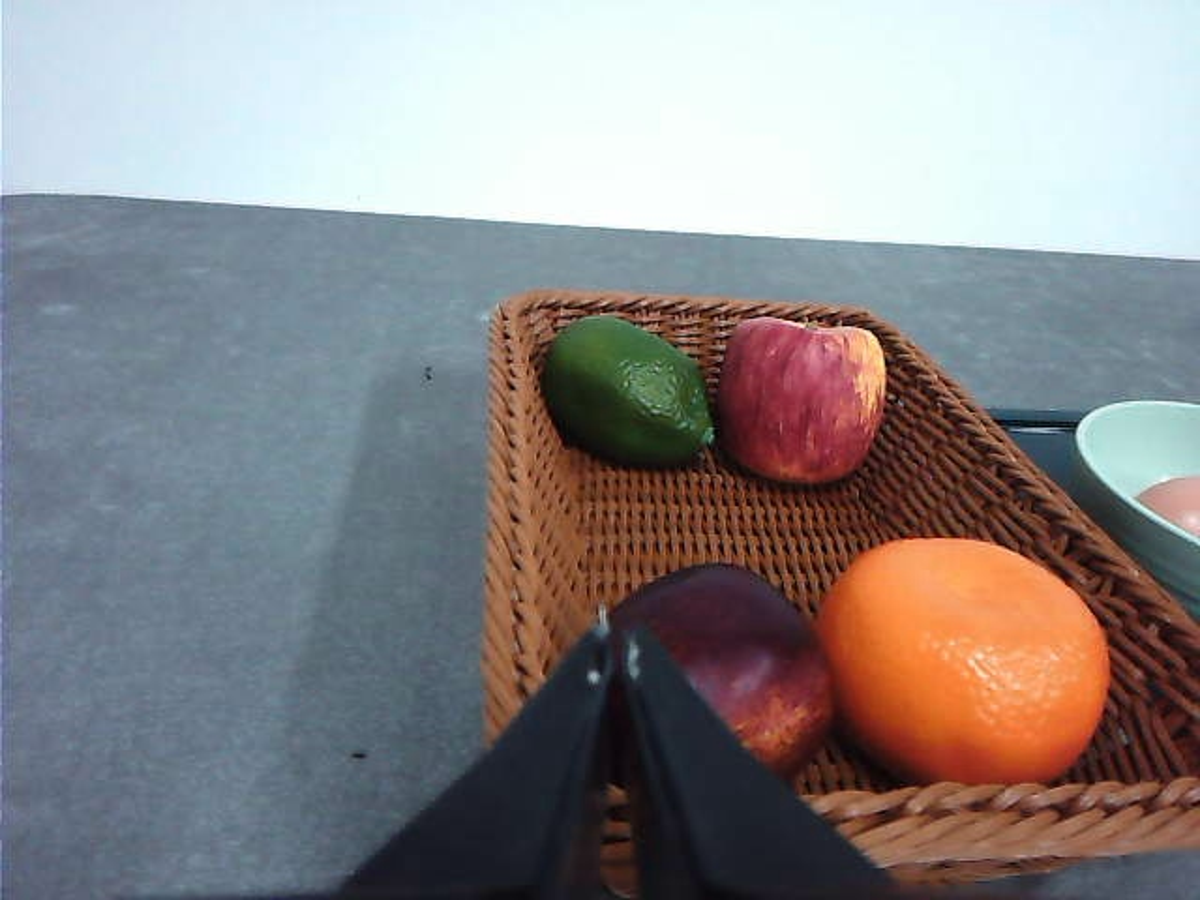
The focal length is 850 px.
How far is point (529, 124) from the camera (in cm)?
66.8
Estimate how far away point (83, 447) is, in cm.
36.7
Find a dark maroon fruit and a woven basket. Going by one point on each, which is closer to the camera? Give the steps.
Dark maroon fruit: pixel (739, 653), depth ≈ 20.5 cm
Woven basket: pixel (565, 544), depth ≈ 29.8 cm
Compare the depths: 20.5 < 29.8
Answer: dark maroon fruit
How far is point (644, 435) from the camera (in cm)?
35.3
